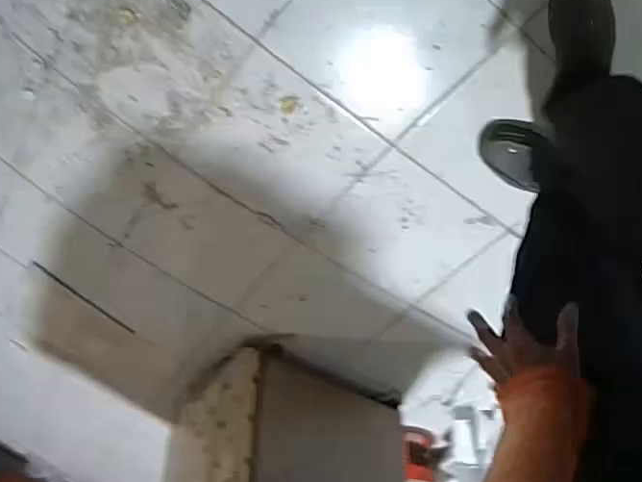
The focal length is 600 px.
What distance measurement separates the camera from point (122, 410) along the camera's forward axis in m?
1.822

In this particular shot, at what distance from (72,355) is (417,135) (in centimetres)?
126.5

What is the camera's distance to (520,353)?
0.588 meters

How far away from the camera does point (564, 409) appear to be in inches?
20.82

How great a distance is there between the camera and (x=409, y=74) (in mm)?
925

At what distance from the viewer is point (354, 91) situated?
967mm

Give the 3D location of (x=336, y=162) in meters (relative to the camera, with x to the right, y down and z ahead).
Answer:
(0.027, -0.139, 1.065)

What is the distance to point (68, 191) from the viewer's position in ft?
3.968

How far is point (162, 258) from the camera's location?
4.240 ft

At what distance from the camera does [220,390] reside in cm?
142.1

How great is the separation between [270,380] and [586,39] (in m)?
1.004

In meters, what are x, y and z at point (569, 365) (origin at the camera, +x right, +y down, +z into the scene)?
(0.246, 0.133, 0.562)

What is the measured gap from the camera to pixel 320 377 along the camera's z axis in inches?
57.63

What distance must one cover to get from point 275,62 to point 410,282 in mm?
558

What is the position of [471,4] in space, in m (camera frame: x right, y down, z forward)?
(0.212, -0.357, 0.825)
